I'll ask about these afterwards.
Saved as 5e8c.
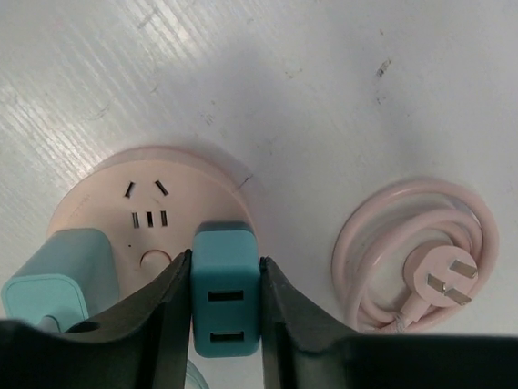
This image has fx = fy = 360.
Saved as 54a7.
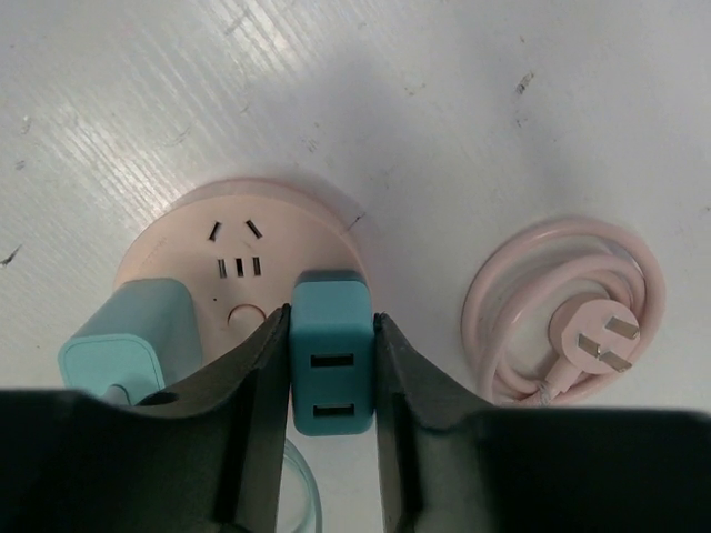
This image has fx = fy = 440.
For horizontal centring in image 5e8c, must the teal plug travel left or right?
right
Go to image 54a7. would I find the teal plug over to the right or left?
left
